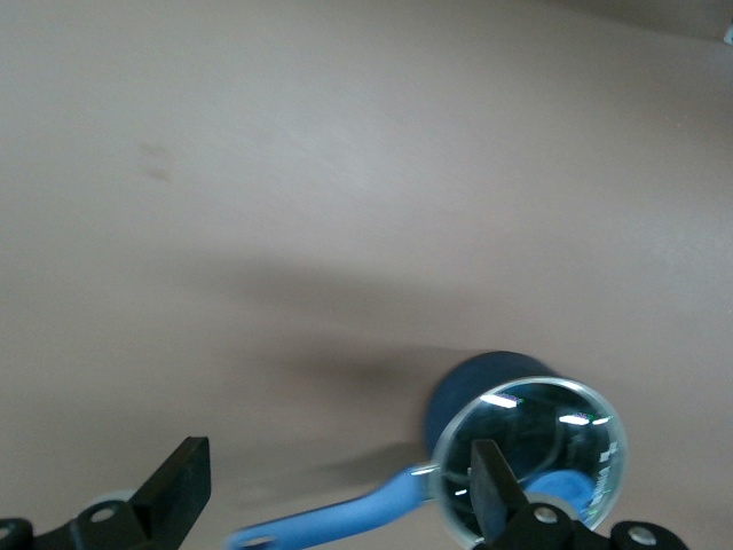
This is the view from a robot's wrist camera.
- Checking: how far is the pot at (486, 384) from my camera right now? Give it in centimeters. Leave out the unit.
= 38.3
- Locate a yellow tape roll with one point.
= No yellow tape roll in view.
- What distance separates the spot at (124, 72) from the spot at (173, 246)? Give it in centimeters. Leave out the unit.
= 15.4
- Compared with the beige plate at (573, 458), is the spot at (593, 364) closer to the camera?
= Not in view.
